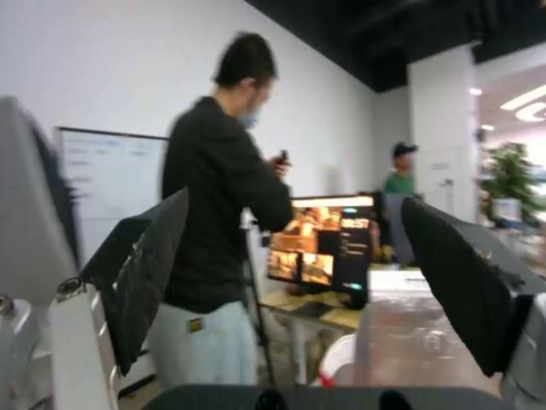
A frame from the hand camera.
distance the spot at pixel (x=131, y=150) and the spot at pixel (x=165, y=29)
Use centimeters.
110.4 cm.
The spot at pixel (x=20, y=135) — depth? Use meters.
0.998 m.
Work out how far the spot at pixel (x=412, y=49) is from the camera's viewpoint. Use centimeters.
550.5 cm.
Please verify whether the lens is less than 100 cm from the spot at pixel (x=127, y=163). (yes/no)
No.
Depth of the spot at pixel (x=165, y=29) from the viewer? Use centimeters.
282.6 cm.
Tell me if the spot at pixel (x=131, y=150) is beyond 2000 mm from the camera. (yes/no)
Yes.
